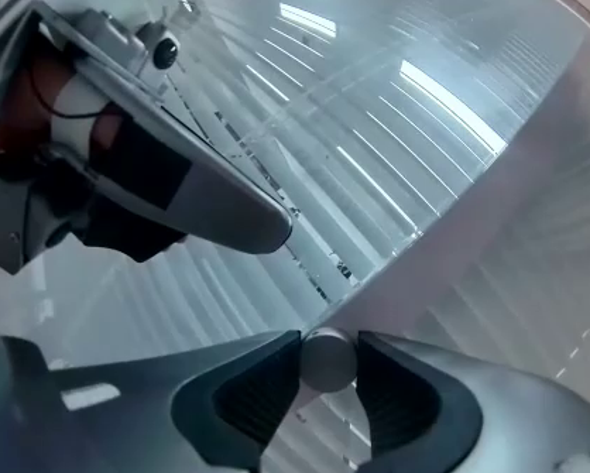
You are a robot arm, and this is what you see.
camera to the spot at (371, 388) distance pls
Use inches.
3.3in
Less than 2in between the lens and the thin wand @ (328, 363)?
No
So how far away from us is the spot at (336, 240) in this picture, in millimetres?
163mm
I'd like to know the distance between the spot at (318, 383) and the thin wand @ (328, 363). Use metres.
0.013m
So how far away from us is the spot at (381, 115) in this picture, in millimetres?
170mm
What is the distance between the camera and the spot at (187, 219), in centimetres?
7.9cm
